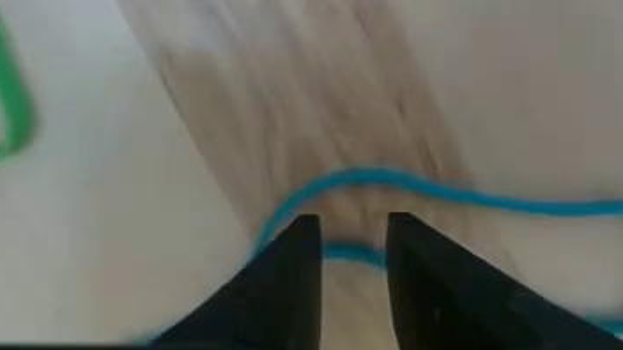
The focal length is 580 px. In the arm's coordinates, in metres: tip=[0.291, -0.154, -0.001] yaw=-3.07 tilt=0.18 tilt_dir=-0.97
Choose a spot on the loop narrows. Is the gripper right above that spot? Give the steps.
Loop narrows: pixel (346, 255)
Where the gripper would land: (359, 227)
Gap right in the image ≈ -0.002 m
Gap up in the image ≈ -0.007 m
Image right, in the arm's axes = (cos(yaw), sin(yaw)) = (cos(-3.07), sin(-3.07)) = (-0.997, -0.072)
Image up, in the arm's axes = (-sin(yaw), cos(yaw)) = (0.072, -0.997)
Move = gap right * image right + gap up * image up = -0.002 * (-0.997, -0.072) + (-0.007) * (0.072, -0.997) = (0.001, 0.007) m
New position = tip + move = (0.291, -0.154) + (0.001, 0.007) = (0.292, -0.147) m
Distance to move = sqrt(0.001^2 + 0.007^2) = 0.007 m
Lined up (within 0.02 m)? 0.007 < 0.02, so yes
